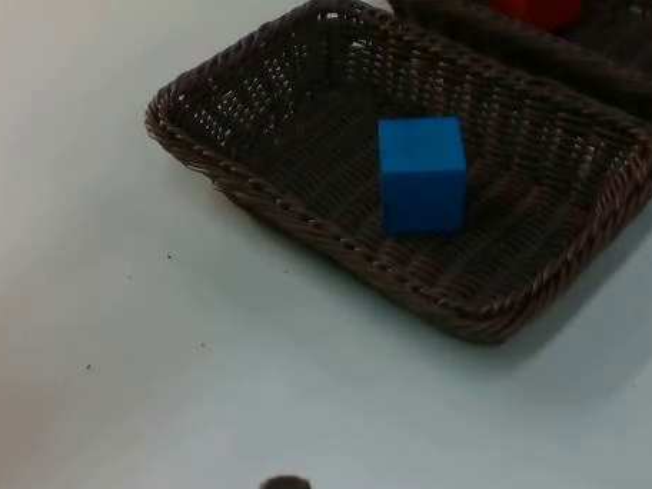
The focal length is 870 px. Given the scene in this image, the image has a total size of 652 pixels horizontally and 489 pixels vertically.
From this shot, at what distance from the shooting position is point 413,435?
44.8cm

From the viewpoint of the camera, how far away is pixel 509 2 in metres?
0.660

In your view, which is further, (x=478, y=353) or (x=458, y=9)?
(x=458, y=9)

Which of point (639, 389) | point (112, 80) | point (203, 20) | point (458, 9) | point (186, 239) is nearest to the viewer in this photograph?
point (639, 389)

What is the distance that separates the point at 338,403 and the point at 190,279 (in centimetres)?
13.4

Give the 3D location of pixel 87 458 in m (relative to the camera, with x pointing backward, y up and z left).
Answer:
(-0.454, -0.112, 0.124)

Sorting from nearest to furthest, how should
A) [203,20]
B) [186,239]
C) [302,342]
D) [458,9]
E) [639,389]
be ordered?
[639,389] → [302,342] → [186,239] → [458,9] → [203,20]

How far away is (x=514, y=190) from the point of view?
55.8 cm

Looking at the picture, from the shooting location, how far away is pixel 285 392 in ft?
1.557

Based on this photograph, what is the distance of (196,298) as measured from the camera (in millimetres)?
529

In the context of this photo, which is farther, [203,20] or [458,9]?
[203,20]

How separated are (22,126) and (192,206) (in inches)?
6.55

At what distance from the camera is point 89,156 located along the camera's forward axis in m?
0.634

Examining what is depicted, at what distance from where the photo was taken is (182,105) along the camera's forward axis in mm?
574

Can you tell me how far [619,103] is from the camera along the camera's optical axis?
565 millimetres

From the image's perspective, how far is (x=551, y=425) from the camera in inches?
17.61

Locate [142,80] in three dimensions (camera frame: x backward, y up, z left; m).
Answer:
(-0.697, 0.127, 0.143)

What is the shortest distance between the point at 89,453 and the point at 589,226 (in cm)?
28.9

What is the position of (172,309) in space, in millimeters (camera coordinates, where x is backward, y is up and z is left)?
(-524, -39, 92)

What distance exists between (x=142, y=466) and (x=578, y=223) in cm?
29.1

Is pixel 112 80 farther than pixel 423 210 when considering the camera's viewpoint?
Yes

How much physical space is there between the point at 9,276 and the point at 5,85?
0.216 metres

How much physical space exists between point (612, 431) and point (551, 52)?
25.5 centimetres
